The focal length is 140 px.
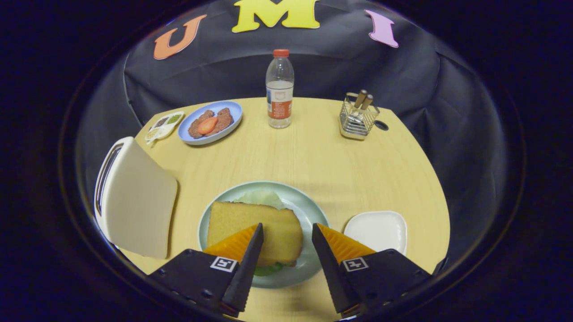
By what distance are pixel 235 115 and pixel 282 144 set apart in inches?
7.23

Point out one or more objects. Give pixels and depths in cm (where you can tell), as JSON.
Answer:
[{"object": "green plate", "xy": [308, 209], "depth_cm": 21.9}, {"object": "bread slice", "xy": [275, 230]}]

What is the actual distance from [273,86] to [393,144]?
38.8 cm

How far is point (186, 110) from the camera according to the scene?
16.86 inches

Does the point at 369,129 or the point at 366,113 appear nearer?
the point at 366,113

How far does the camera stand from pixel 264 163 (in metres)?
0.295

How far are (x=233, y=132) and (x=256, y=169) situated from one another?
0.513 ft

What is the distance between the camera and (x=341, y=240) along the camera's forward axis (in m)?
0.100

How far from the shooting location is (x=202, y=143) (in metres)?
0.303

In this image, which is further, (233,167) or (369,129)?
(369,129)

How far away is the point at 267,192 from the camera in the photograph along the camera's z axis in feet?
0.743

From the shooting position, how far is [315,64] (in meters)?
0.456

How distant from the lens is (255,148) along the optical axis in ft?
1.054

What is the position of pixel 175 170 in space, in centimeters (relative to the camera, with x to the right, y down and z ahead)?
(-27.7, 1.9, 26.4)

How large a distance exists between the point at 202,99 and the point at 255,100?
1.032 ft

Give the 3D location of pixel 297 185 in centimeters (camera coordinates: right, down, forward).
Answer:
(1.3, 4.7, 26.3)

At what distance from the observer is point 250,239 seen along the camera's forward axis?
0.350 feet

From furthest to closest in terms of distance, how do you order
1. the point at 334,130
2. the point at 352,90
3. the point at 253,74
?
the point at 352,90 → the point at 253,74 → the point at 334,130
